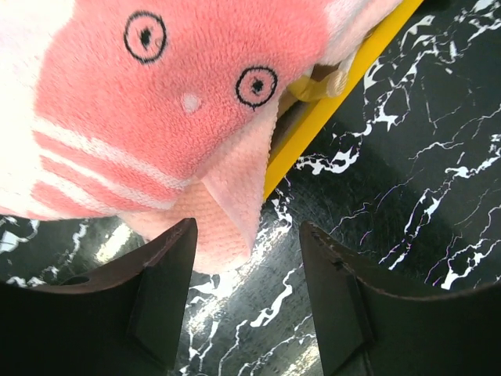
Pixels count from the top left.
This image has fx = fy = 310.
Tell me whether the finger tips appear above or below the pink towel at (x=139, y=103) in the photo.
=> below
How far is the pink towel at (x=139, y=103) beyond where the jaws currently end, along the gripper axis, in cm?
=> around 3.6 centimetres
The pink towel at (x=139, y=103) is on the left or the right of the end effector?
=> left
